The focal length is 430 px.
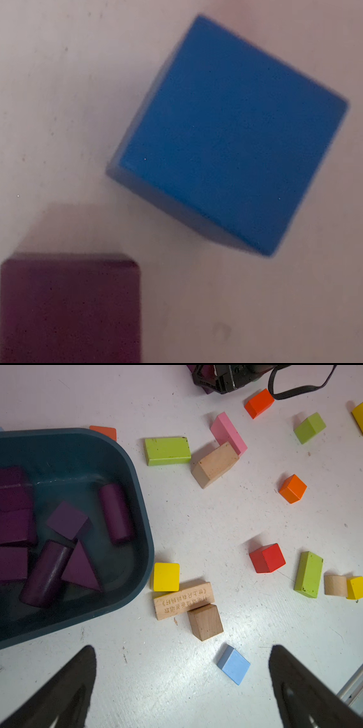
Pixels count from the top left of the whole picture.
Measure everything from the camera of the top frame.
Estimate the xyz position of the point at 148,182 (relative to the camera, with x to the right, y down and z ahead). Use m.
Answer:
(-0.006, 0.000, 0.078)

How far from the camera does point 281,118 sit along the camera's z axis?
0.084 m

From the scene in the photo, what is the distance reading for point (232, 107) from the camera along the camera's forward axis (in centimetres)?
8.2

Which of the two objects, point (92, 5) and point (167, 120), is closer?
point (167, 120)

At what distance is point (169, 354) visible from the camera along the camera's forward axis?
0.351 ft

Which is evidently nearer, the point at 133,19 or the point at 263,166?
the point at 263,166

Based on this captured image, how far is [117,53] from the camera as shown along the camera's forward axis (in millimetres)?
107

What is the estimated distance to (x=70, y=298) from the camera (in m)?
0.082

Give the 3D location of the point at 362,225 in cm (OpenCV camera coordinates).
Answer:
(4.1, 0.9, 12.0)

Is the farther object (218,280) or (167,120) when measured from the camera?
(218,280)

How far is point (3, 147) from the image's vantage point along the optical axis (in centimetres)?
9.8

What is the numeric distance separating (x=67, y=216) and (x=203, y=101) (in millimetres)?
44

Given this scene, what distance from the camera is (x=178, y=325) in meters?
0.108

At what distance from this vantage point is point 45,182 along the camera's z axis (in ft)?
0.332

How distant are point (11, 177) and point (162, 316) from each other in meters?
0.048

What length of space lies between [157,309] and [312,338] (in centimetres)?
3.7
